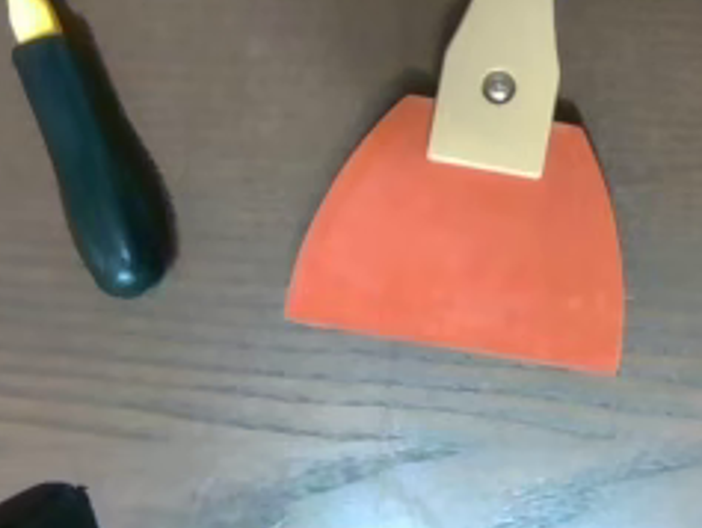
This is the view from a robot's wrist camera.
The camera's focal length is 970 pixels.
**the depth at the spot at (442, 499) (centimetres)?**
29.8 cm.

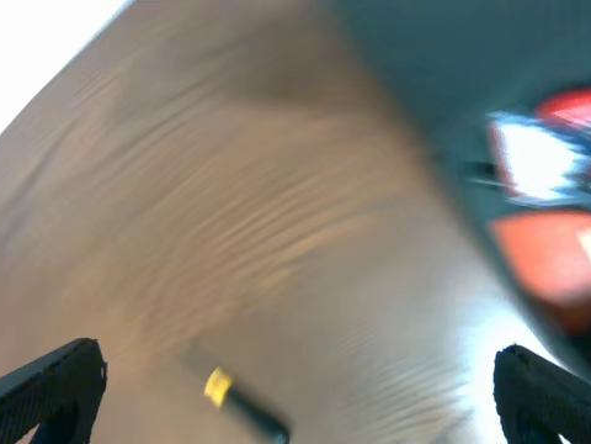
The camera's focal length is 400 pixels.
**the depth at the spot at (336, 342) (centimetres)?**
37.5 cm.

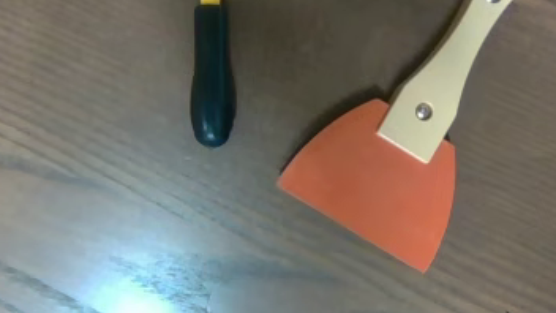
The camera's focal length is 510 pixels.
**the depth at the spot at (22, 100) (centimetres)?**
27.9 cm.

